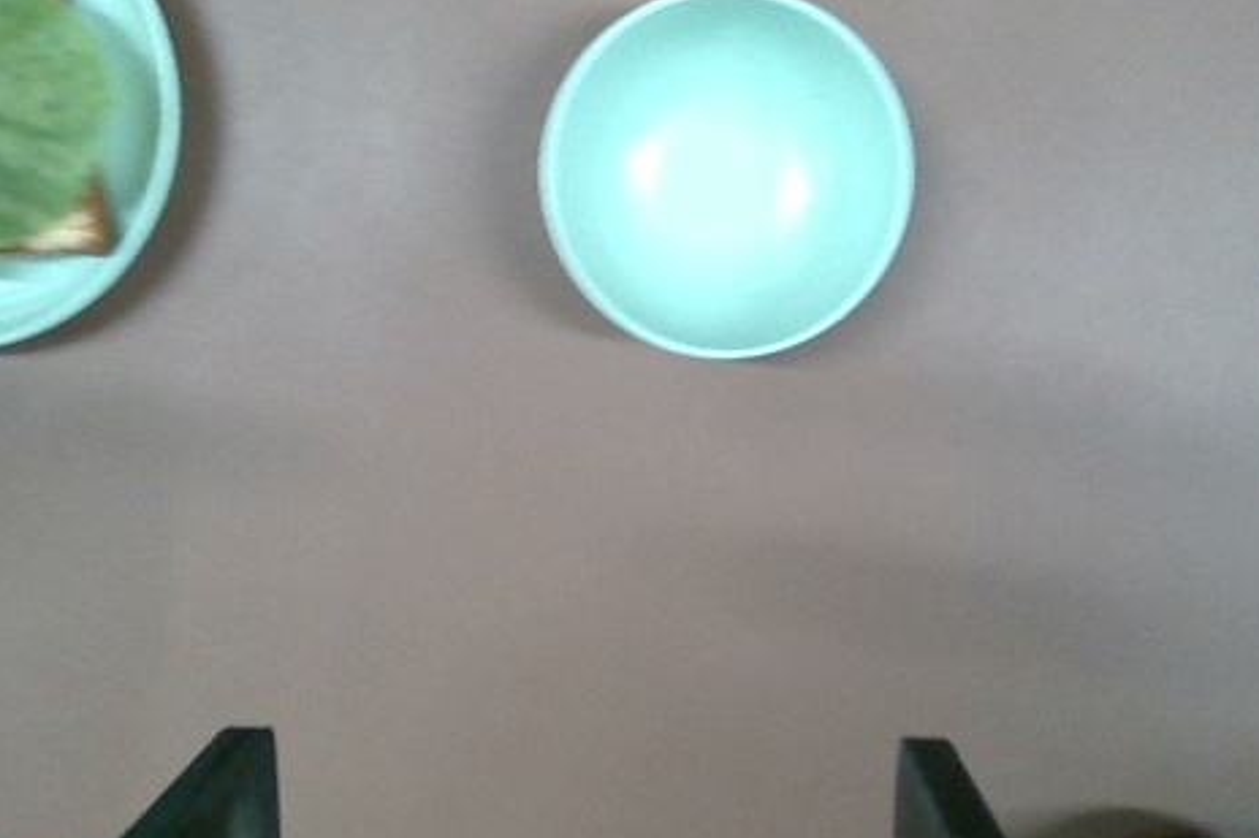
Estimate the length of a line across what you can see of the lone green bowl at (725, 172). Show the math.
True size ≈ 13.9 cm
Edges: (538, 173), (915, 173)
Size in the image = 915 - 538 = 377 px
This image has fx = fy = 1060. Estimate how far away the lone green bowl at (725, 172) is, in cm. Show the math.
Depth = focal length · true size / size in the image = 1060 · 13.9 / 377 = 39.1 cm
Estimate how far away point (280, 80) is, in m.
0.43
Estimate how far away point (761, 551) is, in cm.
46.3
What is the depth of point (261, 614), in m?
0.46
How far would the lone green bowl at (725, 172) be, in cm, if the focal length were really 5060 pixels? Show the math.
Depth = focal length · true size / size in the image = 5060 · 13.9 / 377 = 186.6 cm
